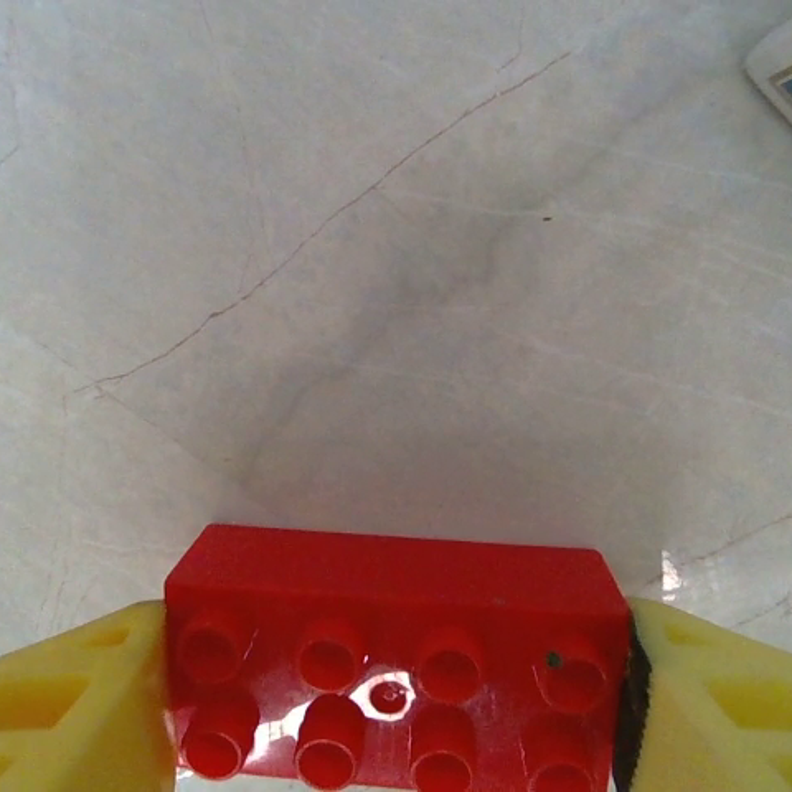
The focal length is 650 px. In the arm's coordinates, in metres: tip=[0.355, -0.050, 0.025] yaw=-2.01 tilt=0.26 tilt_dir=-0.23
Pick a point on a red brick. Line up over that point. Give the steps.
Red brick: at (391, 578)
Where the gripper would land: (393, 642)
Gap right in the picture ≈ -0.001 m
Gap up in the picture ≈ 0.011 m
Picture right, in the arm's axes = (cos(yaw), sin(yaw)) = (cos(-2.01), sin(-2.01)) = (-0.425, -0.905)
Picture up, in the arm's axes = (-sin(yaw), cos(yaw)) = (0.905, -0.425)
Move = gap right × picture right + gap up × picture up = -0.001 × (-0.425, -0.905) + 0.011 × (0.905, -0.425) = (0.010, -0.004) m
New position = tip + move = (0.355, -0.050) + (0.010, -0.004) = (0.365, -0.054) m
Length of the move = √(0.010² + (-0.004)²) = 0.011 m
Lined up to begin with (within 0.02 m)? 0.011 < 0.02, so yes
